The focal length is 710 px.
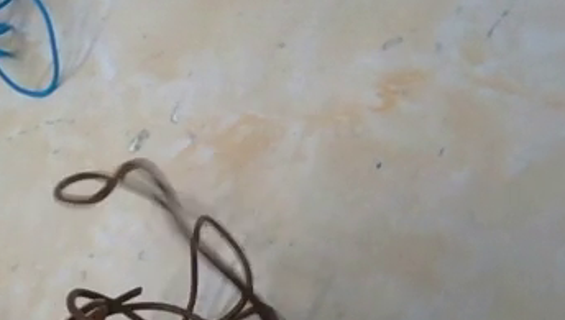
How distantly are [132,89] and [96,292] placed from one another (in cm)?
7.0

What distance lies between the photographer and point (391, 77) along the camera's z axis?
0.662 feet

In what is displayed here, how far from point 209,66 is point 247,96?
0.064ft

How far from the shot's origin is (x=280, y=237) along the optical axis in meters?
0.197

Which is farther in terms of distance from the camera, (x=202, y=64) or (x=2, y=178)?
(x=2, y=178)

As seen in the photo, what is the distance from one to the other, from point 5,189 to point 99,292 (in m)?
0.062

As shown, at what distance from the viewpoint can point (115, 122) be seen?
0.786 feet

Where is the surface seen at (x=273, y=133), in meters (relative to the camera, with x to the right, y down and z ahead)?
(-0.003, -0.007, 0.211)

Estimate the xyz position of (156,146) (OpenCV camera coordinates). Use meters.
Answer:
(-0.040, -0.004, 0.228)

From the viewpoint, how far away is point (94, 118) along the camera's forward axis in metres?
0.245

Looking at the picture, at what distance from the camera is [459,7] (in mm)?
201

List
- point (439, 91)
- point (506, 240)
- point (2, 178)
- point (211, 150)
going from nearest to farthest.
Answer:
point (506, 240) < point (439, 91) < point (211, 150) < point (2, 178)

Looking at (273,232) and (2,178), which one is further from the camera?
(2,178)

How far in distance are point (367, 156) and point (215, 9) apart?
79 millimetres

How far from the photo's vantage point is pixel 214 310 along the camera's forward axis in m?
0.196

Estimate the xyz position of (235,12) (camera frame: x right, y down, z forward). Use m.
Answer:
(-0.015, -0.047, 0.235)

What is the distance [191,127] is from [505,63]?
94mm

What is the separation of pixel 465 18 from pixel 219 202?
0.279 feet

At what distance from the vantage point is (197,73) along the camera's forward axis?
232mm

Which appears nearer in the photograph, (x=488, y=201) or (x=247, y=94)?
(x=488, y=201)

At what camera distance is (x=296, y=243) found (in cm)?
19.4

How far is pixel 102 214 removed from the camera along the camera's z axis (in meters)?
0.227

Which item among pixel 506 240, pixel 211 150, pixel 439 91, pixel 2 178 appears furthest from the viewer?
pixel 2 178
